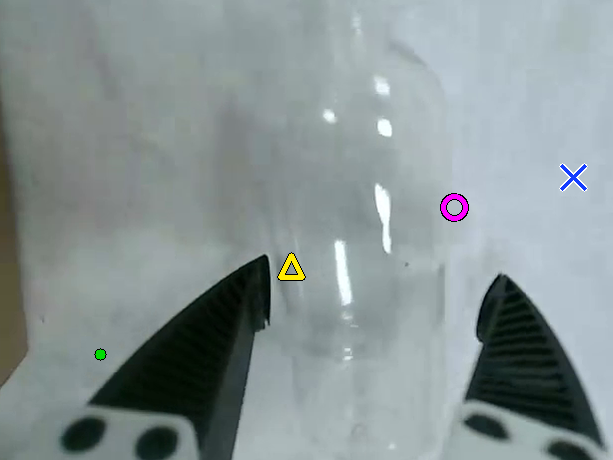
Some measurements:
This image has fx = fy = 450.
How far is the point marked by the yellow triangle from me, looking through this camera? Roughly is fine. 14 centimeters.
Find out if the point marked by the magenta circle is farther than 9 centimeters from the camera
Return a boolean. True
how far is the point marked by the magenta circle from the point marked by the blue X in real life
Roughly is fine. 4 centimeters.
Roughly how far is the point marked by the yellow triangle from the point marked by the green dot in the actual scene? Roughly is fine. 7 centimeters.
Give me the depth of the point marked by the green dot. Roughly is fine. 14 centimeters.
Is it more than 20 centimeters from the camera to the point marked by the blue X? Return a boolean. False
